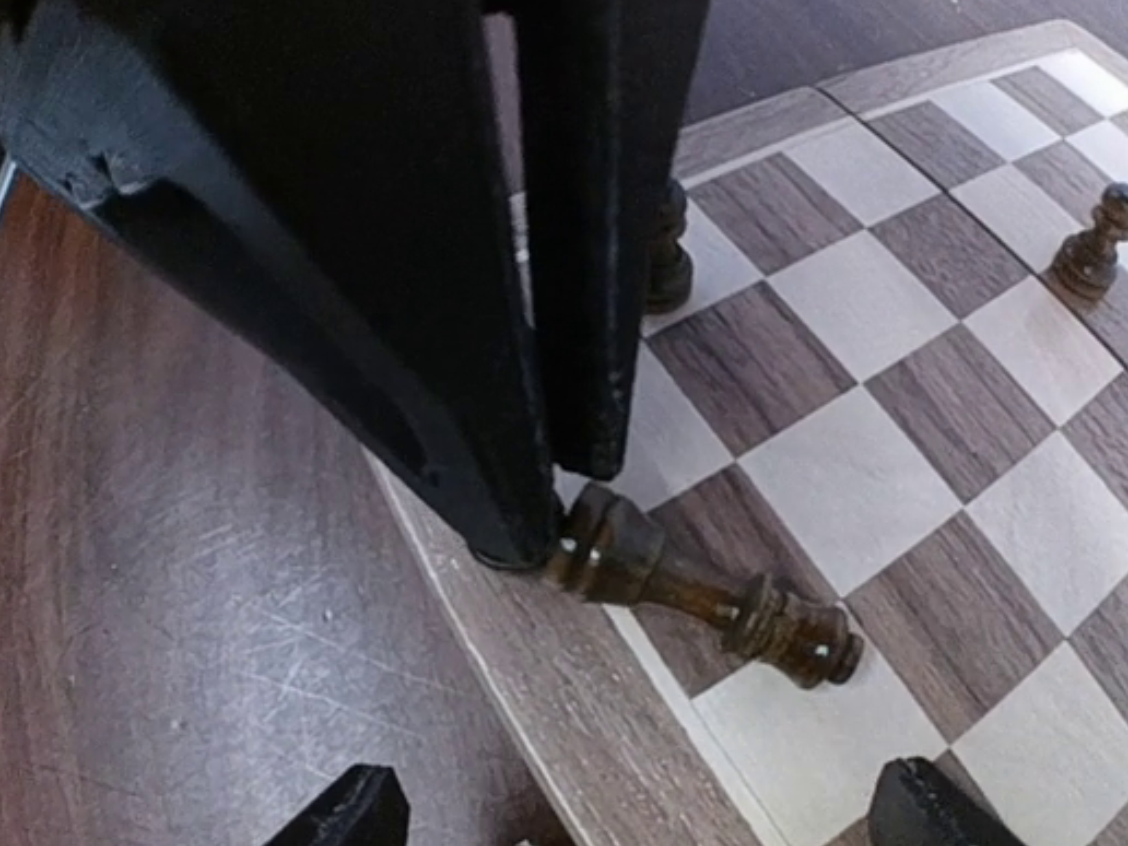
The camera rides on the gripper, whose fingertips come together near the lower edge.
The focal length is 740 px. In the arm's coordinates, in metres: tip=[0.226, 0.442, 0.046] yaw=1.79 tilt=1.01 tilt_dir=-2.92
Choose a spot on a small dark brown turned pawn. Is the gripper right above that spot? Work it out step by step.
Small dark brown turned pawn: pixel (1085, 263)
Spot straight below the gripper: (640, 810)
Error right in the image ≈ 0.103 m
Error up in the image ≈ 0.101 m
Image right, in the arm's axes = (cos(yaw), sin(yaw)) = (cos(1.79), sin(1.79)) = (-0.217, 0.976)
Image up, in the arm's axes = (-sin(yaw), cos(yaw)) = (-0.976, -0.217)
Move = error right · image right + error up · image up = 0.103 · (-0.217, 0.976) + 0.101 · (-0.976, -0.217) = (-0.121, 0.079) m
Target = tip + move = (0.226, 0.442) + (-0.121, 0.079) = (0.105, 0.521) m
Distance to move = √((-0.121)² + 0.079²) = 0.145 m
Lined up (within 0.02 m)? 0.145 ≥ 0.02, so no
